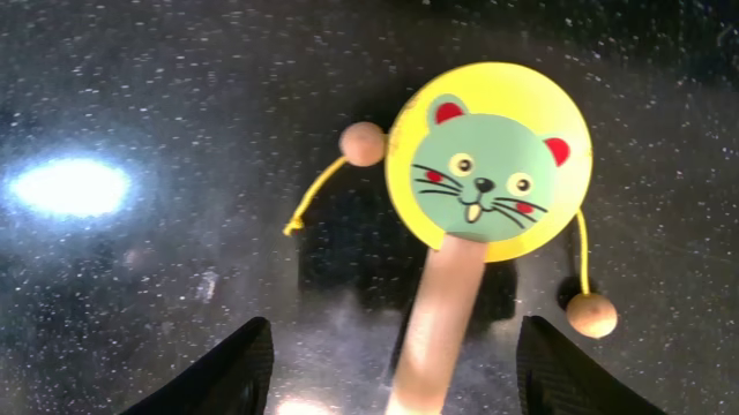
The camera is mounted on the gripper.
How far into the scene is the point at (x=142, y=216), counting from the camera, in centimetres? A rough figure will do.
12

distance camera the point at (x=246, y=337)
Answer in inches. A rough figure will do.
3

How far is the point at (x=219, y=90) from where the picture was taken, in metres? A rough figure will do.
0.11

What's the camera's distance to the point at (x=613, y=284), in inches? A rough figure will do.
4

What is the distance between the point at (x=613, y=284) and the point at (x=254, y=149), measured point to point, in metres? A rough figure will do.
0.11

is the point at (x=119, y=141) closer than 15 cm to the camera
yes

